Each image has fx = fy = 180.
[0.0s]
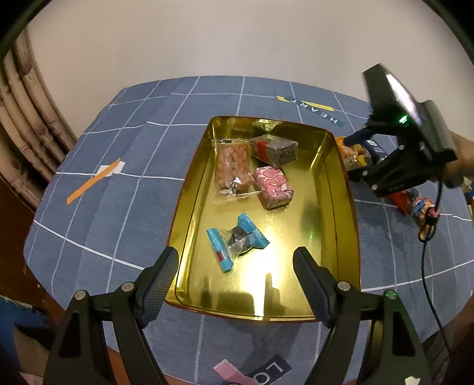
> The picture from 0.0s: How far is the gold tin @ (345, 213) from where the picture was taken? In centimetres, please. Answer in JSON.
{"value_cm": 17.9}
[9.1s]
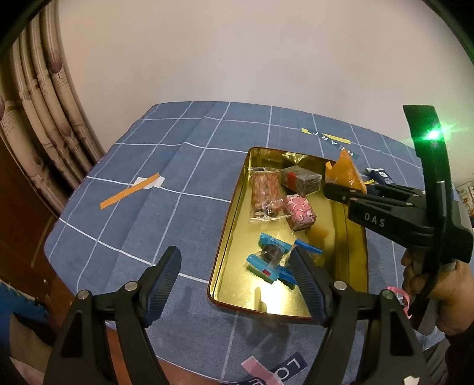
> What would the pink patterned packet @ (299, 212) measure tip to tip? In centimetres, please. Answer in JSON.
{"value_cm": 5.1}
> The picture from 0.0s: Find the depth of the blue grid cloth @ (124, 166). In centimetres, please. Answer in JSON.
{"value_cm": 25.3}
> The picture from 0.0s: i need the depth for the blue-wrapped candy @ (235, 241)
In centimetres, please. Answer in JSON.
{"value_cm": 17.3}
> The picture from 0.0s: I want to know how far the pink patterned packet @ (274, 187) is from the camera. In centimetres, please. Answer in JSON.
{"value_cm": 20.4}
